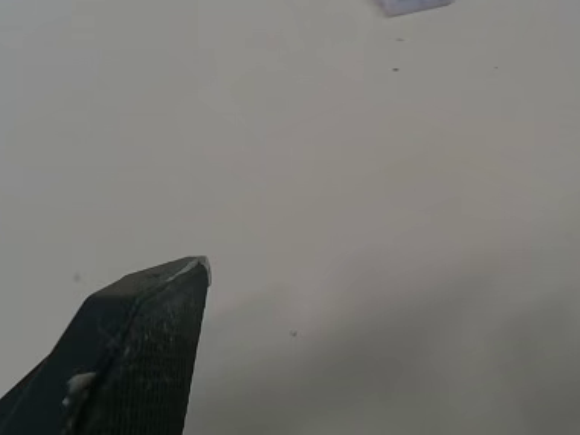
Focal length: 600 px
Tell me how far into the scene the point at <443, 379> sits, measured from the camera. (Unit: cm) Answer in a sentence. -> I'd estimate 13.1 centimetres.
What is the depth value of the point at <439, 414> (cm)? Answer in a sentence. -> The camera is 12.8 centimetres from the point at <439, 414>.
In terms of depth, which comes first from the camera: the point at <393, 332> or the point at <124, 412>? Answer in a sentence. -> The closer one is the point at <124, 412>.
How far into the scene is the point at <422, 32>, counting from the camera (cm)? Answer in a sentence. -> The camera is 19.0 centimetres from the point at <422, 32>.
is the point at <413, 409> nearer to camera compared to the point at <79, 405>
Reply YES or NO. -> NO
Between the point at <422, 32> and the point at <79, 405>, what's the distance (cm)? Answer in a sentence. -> I'd say 16.2 centimetres.
